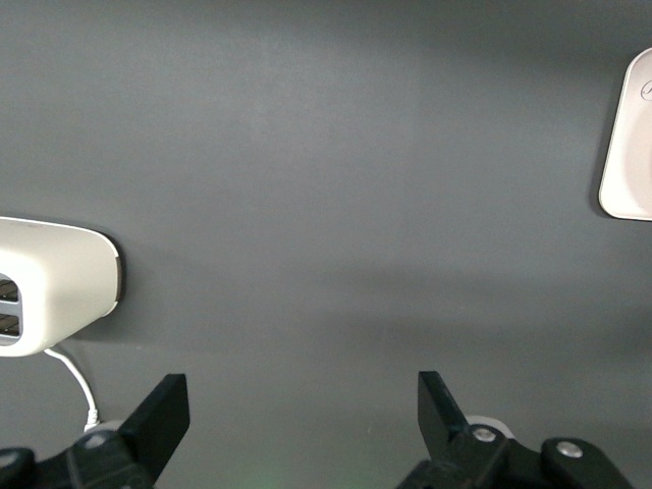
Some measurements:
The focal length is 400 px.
The surface at (621, 118) sits 52.6 cm from the camera.
The camera depth at the surface at (549, 474) is 9.5 cm.
The depth of the surface at (320, 257) is 58.0 cm.
The surface at (551, 284) sits 57.8 cm from the camera.
From the lens, the surface at (371, 266) is about 58.0 cm away.
